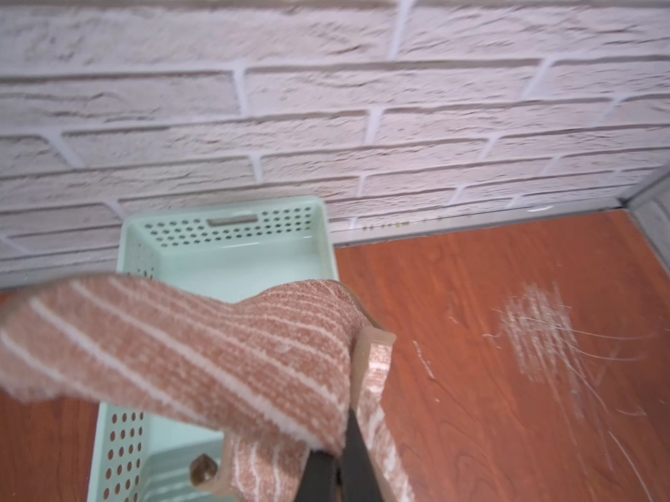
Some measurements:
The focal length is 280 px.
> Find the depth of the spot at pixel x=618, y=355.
16in
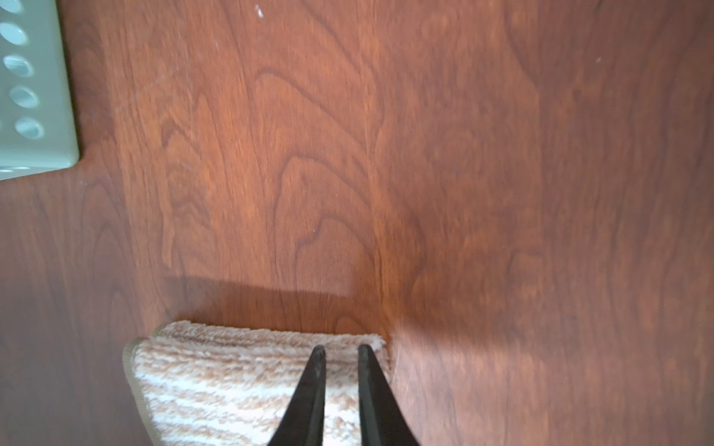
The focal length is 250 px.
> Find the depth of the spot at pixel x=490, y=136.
4in
